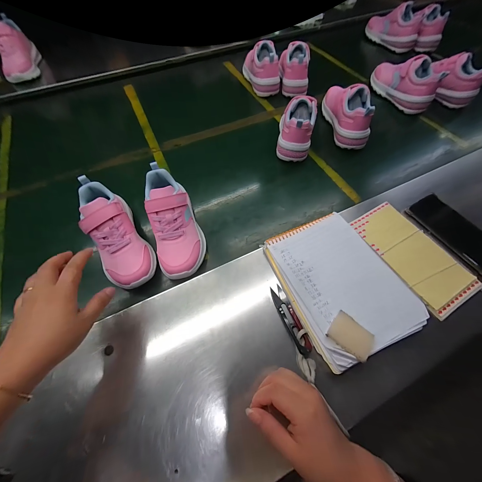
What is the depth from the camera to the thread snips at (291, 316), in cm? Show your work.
Edges: (270, 287), (308, 356)
Actual size across the line of sight ≈ 11.7 cm
Apparent size = √((308 - 270)² + (356 - 287)²) = 79 px
Focal length ≈ 210 px
Depth = focal length × actual size / apparent size = 210 × 11.7 / 79 = 31.1 cm
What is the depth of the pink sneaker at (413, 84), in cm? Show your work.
Edges: (376, 66), (429, 105)
Actual size across the line of sight ≈ 18.4 cm
Apparent size = √((429 - 376)² + (105 - 66)²) = 66 px
Depth = focal length × actual size / apparent size = 210 × 18.4 / 66 = 58.5 cm
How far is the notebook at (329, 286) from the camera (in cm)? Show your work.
Edges: (313, 221), (383, 348)
Actual size across the line of sight ≈ 22.9 cm
Apparent size = √((383 - 313)² + (348 - 221)²) = 145 px
Depth = focal length × actual size / apparent size = 210 × 22.9 / 145 = 33.2 cm
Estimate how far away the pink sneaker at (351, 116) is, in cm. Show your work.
Edges: (351, 84), (351, 149)
Actual size across the line of sight ≈ 16.1 cm
Apparent size = 149 - 84 = 65 px
Depth = focal length × actual size / apparent size = 210 × 16.1 / 65 = 52.0 cm
